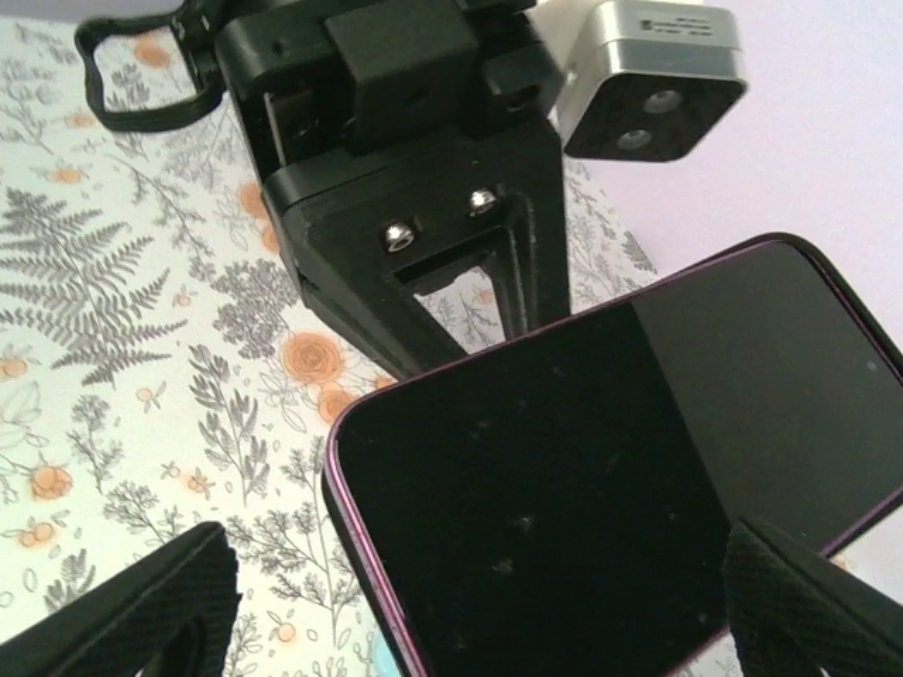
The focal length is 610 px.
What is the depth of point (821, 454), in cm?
13.9
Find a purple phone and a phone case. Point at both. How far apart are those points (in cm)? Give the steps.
Purple phone: at (548, 473), depth ≈ 11.8 cm
Phone case: at (340, 504), depth ≈ 10.6 cm
Offset across the image ≈ 3.8 cm
Depth offset = 11.8 − 10.6 = 1.2 cm
Straight-line distance = √(offset across the image² + depth offset²) = √(3.8² + 1.2²) = 4.0 cm
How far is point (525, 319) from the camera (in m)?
0.15
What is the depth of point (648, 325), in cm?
14.0
